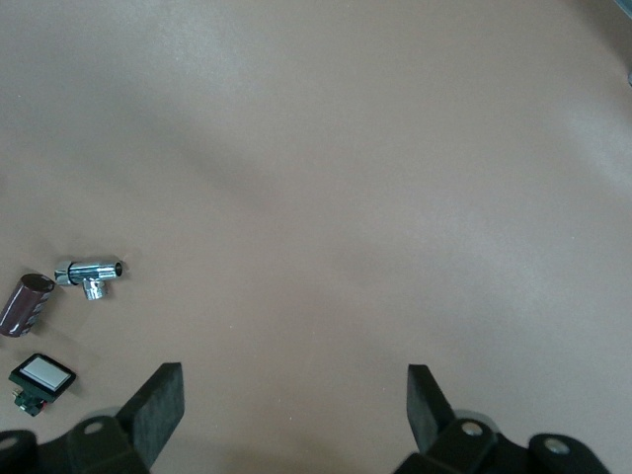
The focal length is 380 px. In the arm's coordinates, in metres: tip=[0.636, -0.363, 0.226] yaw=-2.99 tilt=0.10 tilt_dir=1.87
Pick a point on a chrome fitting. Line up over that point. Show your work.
Chrome fitting: pixel (92, 276)
Going straight down, the gripper lands at: (305, 259)
Offset right in the image ≈ -0.212 m
Offset up in the image ≈ -0.007 m
Image right, in the arm's axes = (cos(yaw), sin(yaw)) = (cos(-2.99), sin(-2.99)) = (-0.989, -0.151)
Image up, in the arm's axes = (-sin(yaw), cos(yaw)) = (0.151, -0.989)
Move = offset right × image right + offset up × image up = -0.212 × (-0.989, -0.151) + (-0.007) × (0.151, -0.989) = (0.209, 0.039) m
New position = tip + move = (0.636, -0.363) + (0.209, 0.039) = (0.845, -0.324) m
Length of the move = √(0.209² + 0.039²) = 0.213 m
Lined up already (within 0.02 m)? 0.213 ≥ 0.02, so no
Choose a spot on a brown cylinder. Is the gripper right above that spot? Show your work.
Brown cylinder: pixel (27, 304)
Going straight down, the gripper lands at: (305, 259)
Offset right in the image ≈ -0.278 m
Offset up in the image ≈ -0.034 m
Image right, in the arm's axes = (cos(yaw), sin(yaw)) = (cos(-2.99), sin(-2.99)) = (-0.989, -0.151)
Image up, in the arm's axes = (-sin(yaw), cos(yaw)) = (0.151, -0.989)
Move = offset right × image right + offset up × image up = -0.278 × (-0.989, -0.151) + (-0.034) × (0.151, -0.989) = (0.270, 0.076) m
New position = tip + move = (0.636, -0.363) + (0.270, 0.076) = (0.906, -0.287) m
Length of the move = √(0.270² + 0.076²) = 0.280 m
Lined up (within 0.02 m)? 0.280 ≥ 0.02, so no
